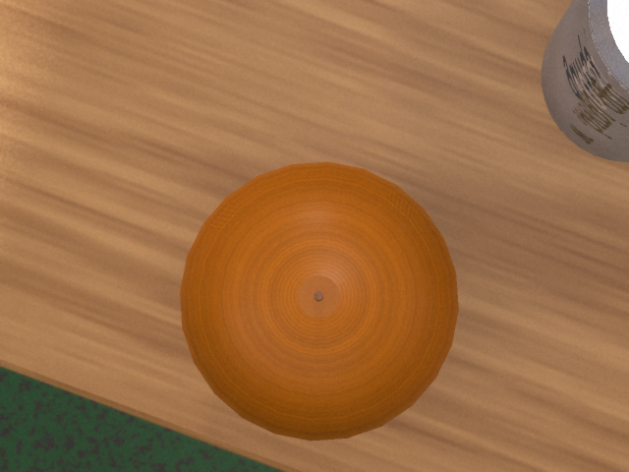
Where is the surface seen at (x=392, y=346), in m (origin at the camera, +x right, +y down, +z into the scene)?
(0.022, 0.030, 0.614)

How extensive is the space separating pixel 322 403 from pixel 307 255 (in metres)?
0.042

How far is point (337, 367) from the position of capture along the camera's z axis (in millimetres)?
611

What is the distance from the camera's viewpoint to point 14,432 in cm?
155.0

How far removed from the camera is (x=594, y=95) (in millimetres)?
597

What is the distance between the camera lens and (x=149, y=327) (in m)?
0.683

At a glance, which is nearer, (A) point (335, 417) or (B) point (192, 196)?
(A) point (335, 417)

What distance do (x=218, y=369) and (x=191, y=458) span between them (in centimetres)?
93.2

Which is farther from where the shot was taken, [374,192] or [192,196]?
[192,196]

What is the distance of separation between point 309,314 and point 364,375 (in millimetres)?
23

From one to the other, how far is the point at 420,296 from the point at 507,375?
74mm

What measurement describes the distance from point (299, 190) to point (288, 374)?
0.170ft

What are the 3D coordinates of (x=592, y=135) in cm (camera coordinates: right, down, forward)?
(8.1, -2.9, 64.7)

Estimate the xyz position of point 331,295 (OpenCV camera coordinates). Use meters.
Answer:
(0.005, 0.016, 0.609)

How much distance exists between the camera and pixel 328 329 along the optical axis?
609 mm

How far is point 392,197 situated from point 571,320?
0.281 feet

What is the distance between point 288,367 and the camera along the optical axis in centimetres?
61.2

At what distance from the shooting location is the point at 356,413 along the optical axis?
62.2cm

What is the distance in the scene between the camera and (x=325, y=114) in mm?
687

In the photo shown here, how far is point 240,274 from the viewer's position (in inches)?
24.20
